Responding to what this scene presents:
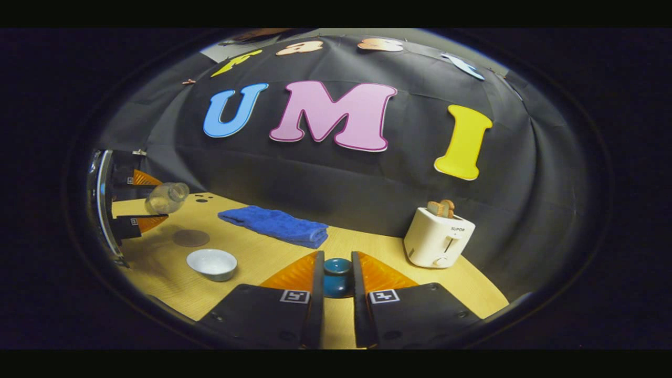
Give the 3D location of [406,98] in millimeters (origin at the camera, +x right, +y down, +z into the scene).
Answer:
(240, -375, 459)

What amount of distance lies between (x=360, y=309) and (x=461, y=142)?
0.616 metres

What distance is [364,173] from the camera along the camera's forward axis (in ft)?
1.732

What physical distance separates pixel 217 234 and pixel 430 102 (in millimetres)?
824

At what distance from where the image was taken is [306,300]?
6.3 cm

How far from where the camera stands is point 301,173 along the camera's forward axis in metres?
0.568

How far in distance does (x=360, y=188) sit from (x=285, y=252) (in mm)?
322

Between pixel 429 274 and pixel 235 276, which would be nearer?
pixel 235 276

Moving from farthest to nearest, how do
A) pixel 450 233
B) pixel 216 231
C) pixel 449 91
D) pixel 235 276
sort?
pixel 449 91 > pixel 216 231 > pixel 450 233 > pixel 235 276

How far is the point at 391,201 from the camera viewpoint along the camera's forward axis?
1.754 ft

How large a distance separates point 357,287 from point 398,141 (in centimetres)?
50.7

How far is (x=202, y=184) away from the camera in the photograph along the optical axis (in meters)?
0.675

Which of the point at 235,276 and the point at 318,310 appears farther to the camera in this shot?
the point at 235,276

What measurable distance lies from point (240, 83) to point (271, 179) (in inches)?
23.33

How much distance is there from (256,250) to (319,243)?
173mm

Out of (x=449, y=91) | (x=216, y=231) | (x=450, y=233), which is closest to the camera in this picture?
(x=450, y=233)

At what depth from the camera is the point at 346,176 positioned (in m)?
0.542

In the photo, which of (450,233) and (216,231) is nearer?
(450,233)

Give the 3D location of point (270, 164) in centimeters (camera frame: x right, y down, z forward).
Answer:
(-25.0, -12.1, 57.9)

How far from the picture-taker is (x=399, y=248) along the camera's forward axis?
478mm

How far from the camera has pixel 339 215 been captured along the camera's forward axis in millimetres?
585

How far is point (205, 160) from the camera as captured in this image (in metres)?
0.632

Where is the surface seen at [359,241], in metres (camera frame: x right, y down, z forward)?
(0.069, 0.173, 0.503)
